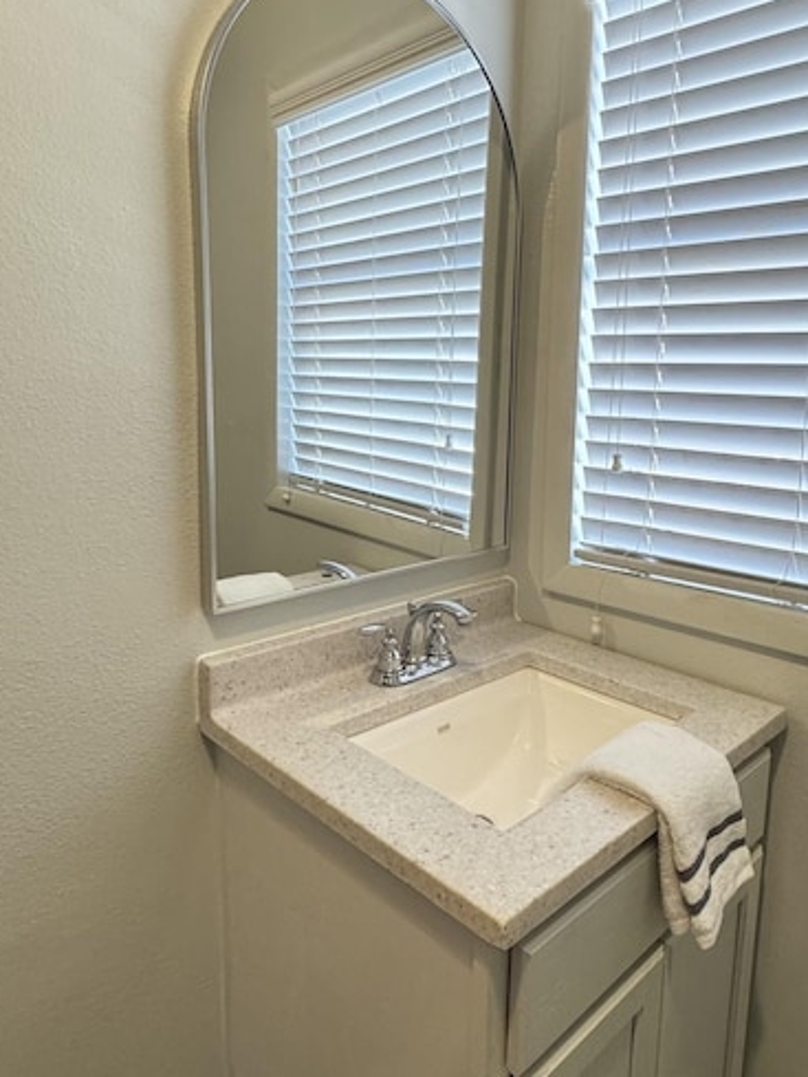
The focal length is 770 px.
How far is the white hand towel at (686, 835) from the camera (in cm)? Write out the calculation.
Endpoints: (594, 750), (713, 946)
Real size: about 29.3 cm
Apparent size = sqrt((713 - 594)^2 + (946 - 750)^2) = 229 px
Depth = focal length * real size / apparent size = 770 * 29.3 / 229 = 98.5 cm
